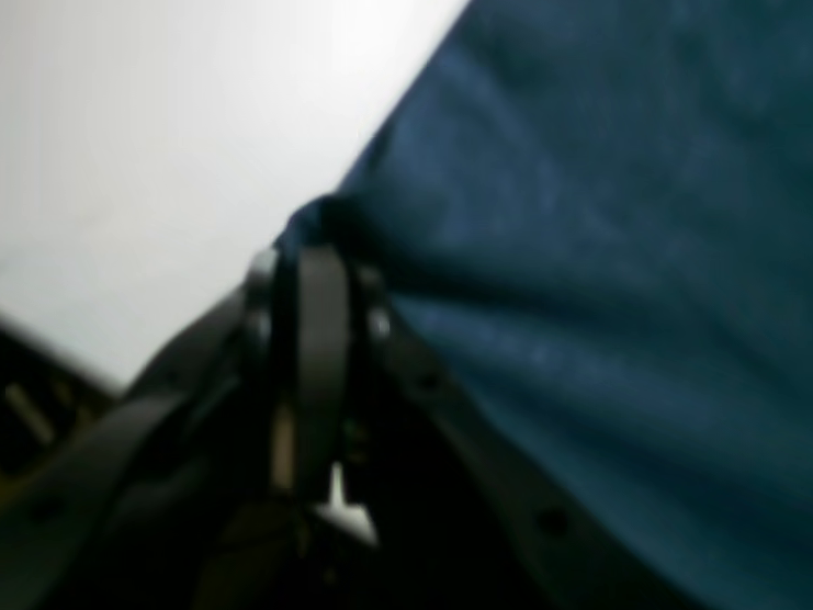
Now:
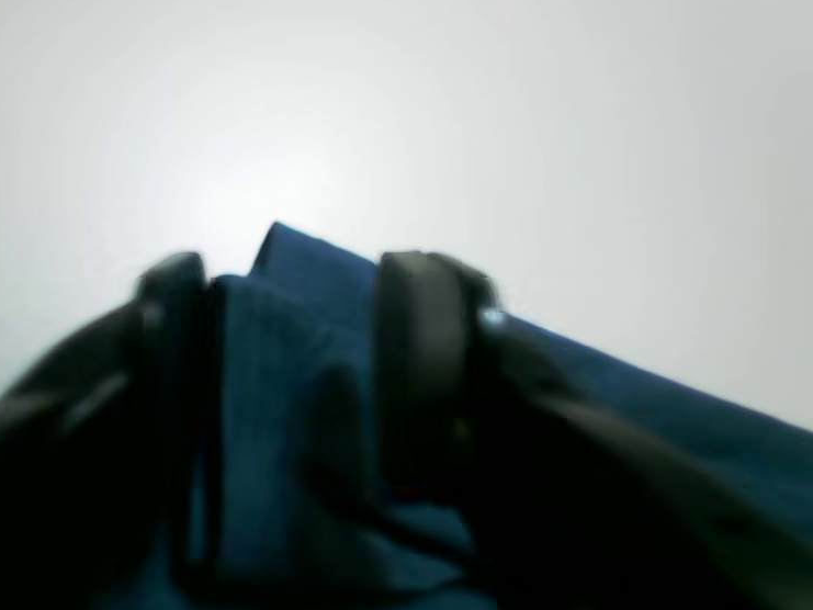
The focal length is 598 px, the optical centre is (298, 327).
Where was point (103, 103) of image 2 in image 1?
out of view
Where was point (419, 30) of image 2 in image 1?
out of view
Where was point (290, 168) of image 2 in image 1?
out of view
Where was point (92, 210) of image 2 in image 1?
out of view
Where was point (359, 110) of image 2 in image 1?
out of view
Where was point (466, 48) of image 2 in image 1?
out of view
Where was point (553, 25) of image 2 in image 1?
out of view
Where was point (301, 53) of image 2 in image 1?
out of view
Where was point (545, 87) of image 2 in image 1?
out of view
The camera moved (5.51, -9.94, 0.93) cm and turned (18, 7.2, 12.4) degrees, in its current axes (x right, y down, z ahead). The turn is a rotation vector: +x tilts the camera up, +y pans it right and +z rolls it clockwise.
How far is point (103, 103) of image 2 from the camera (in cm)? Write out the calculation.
Same point in image 1: out of view, so can't triangulate
Depth by eye: about 18.2 cm
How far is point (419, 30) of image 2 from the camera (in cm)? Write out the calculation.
Same point in image 1: out of view, so can't triangulate
Depth by eye: about 21.7 cm
